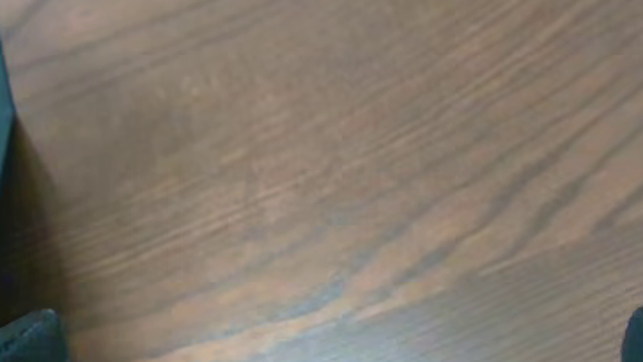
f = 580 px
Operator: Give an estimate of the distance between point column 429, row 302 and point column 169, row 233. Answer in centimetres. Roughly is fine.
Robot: about 16 cm
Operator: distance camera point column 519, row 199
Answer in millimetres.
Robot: about 313 mm
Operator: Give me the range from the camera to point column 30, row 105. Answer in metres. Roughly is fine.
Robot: about 0.39 m
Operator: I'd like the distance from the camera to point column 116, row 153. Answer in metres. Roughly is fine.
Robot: about 0.37 m
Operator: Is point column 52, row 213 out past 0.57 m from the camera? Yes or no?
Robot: no
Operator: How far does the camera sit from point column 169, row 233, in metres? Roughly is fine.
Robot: about 0.36 m
